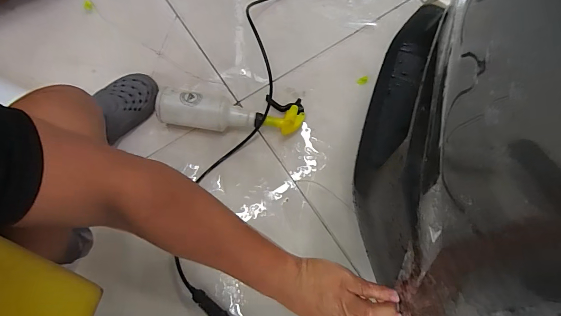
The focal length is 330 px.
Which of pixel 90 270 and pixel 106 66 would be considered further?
pixel 106 66

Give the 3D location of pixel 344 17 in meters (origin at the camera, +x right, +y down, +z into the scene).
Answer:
(0.182, -0.398, 0.928)

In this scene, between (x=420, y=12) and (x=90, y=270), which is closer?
(x=420, y=12)

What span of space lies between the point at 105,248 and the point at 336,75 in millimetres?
684

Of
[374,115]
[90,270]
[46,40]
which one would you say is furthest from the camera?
[46,40]

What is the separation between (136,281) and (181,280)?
92 mm

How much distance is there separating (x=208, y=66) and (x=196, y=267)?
0.51 metres

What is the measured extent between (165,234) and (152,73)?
0.62m

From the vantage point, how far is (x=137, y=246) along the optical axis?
712 millimetres

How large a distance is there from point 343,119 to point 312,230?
0.29 metres

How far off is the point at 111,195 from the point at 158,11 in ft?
2.58

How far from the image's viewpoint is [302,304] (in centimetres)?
38.9

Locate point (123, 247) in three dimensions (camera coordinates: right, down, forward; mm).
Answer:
(-339, 192, 705)

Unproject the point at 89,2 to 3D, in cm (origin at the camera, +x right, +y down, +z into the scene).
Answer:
(-53.2, -43.3, 91.3)

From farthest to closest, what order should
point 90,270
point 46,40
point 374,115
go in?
point 46,40, point 90,270, point 374,115

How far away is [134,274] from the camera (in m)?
0.70

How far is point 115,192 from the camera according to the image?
0.30 metres

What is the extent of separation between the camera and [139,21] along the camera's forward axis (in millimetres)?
910

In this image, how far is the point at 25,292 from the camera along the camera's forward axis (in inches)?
5.43

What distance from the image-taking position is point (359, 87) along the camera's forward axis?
84.4 cm

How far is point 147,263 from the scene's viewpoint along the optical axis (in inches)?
28.02

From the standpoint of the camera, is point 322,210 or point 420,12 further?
point 322,210

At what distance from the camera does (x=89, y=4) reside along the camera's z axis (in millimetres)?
912
